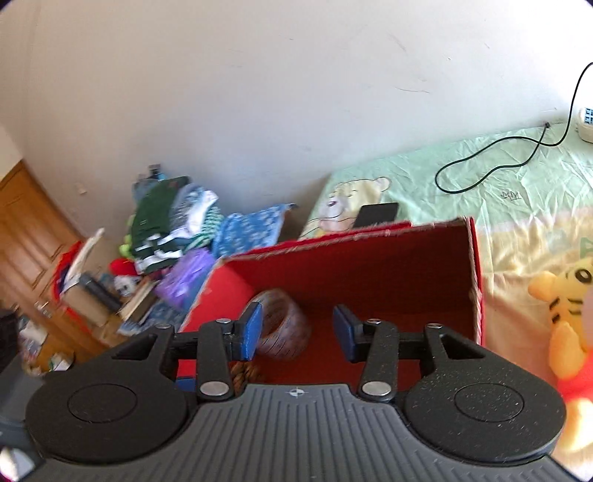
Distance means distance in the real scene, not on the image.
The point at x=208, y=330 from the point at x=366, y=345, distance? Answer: about 54mm
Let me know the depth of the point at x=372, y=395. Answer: about 53mm
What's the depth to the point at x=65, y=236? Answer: about 1360mm
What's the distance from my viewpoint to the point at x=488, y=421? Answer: about 37mm
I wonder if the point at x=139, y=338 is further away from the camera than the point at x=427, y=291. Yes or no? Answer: no
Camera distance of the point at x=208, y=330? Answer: about 84mm
